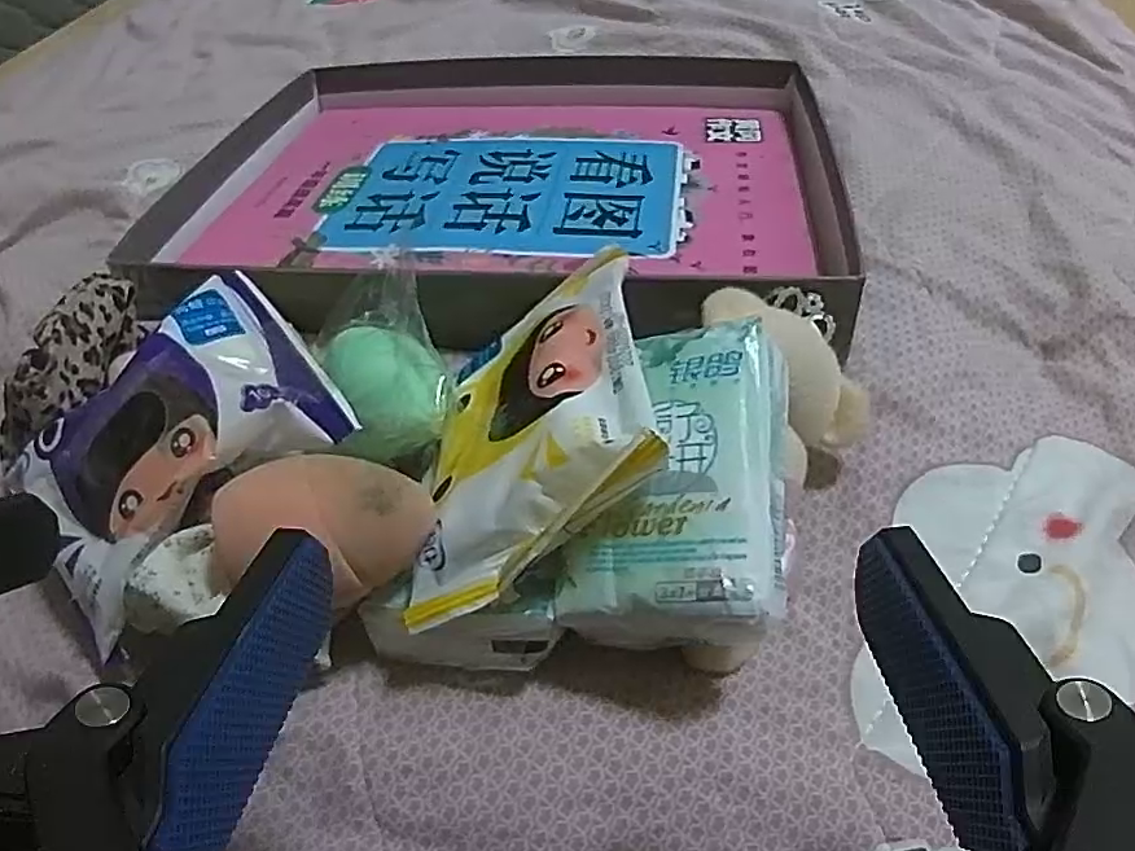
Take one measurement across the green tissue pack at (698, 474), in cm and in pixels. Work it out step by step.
Physical size: about 8.4 cm
Endpoints: (654, 649), (738, 320)
Apparent size = sqrt((738 - 654)^2 + (649 - 320)^2) = 340 px
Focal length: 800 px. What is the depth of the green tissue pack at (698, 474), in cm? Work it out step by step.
Depth = focal length * physical size / apparent size = 800 * 8.4 / 340 = 19.8 cm
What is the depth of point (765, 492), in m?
0.179
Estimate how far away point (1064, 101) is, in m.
0.447
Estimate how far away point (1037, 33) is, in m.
0.544
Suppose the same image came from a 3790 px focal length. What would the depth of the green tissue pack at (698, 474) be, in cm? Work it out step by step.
Depth = focal length * physical size / apparent size = 3790 * 8.4 / 340 = 93.6 cm
